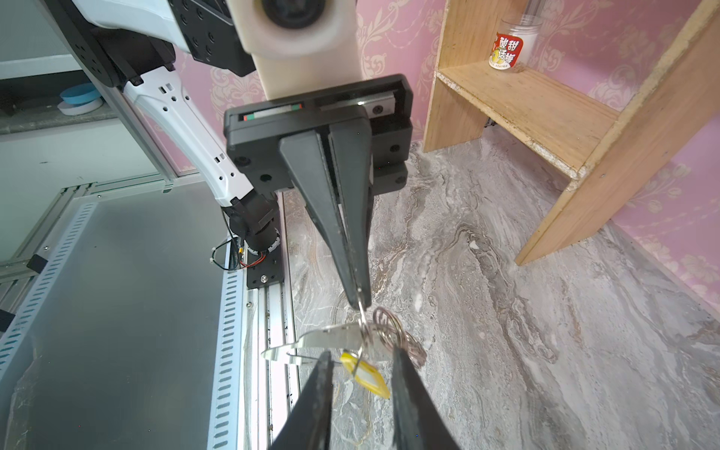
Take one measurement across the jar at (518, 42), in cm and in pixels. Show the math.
Actual size: about 8.1 cm
Opposite edges: (496, 36), (533, 47)
Size in pixels = sqrt((533 - 496)^2 + (47 - 36)^2) = 39 px
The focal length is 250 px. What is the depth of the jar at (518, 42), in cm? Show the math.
Distance = focal length * actual size / size in pixels = 250 * 8.1 / 39 = 51.9 cm
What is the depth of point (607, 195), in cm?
41.6
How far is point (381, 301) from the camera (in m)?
0.470
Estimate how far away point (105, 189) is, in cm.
68.8
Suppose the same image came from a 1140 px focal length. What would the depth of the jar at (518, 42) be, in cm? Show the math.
Distance = focal length * actual size / size in pixels = 1140 * 8.1 / 39 = 236.8 cm
